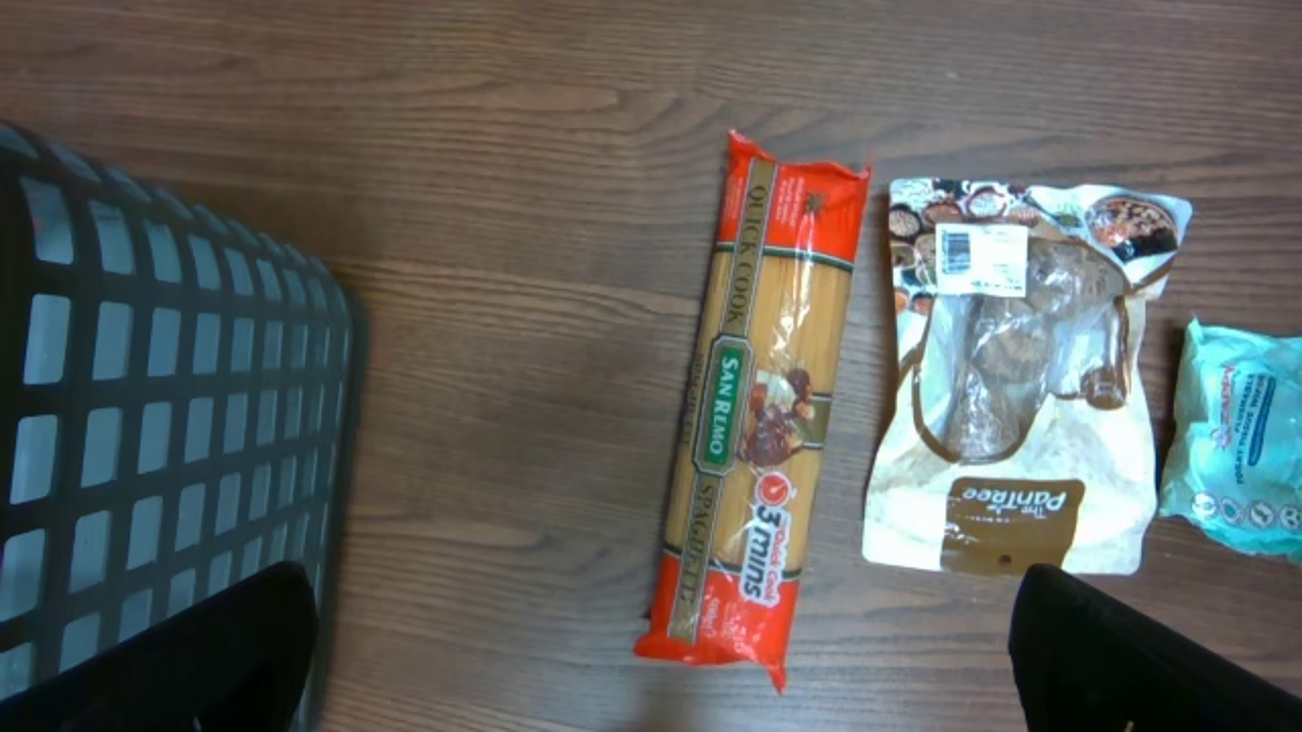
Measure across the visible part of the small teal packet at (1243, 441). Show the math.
True size ≈ 11.9 cm
Opposite edges: (1227, 544), (1261, 336)
Apparent size = √((1261 − 1227)² + (544 − 336)²) = 211 px
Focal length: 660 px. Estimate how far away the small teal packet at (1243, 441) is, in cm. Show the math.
Depth = focal length × true size / apparent size = 660 × 11.9 / 211 = 37.2 cm
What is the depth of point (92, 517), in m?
0.216
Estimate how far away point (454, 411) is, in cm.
42.7
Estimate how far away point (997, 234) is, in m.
0.362
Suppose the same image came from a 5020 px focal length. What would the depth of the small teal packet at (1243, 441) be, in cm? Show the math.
Depth = focal length × true size / apparent size = 5020 × 11.9 / 211 = 283.1 cm
